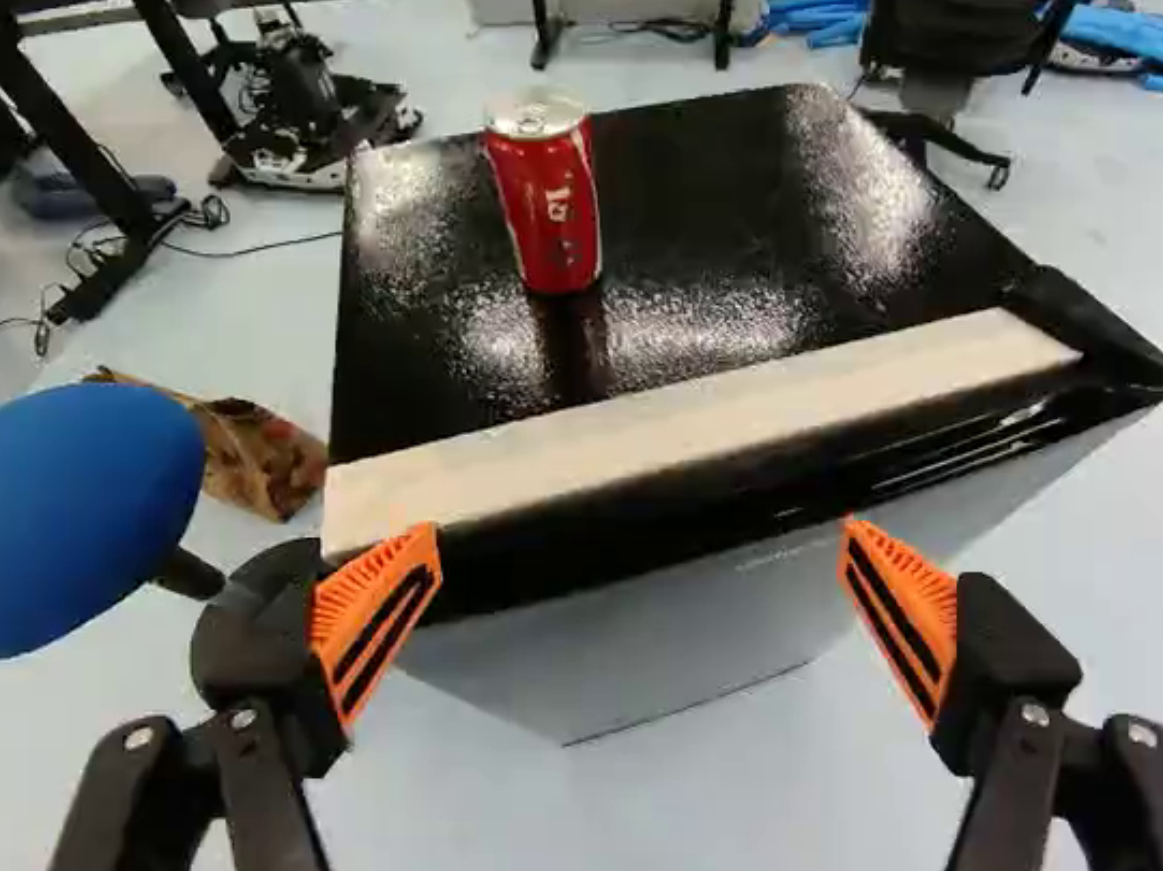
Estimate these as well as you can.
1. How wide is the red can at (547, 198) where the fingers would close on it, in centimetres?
Approx. 5.6 cm.
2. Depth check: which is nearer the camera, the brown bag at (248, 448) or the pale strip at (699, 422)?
The pale strip.
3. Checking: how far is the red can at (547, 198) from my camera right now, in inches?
Approx. 11.2 in.
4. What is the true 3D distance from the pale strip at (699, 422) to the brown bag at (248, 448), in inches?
Approx. 40.0 in.
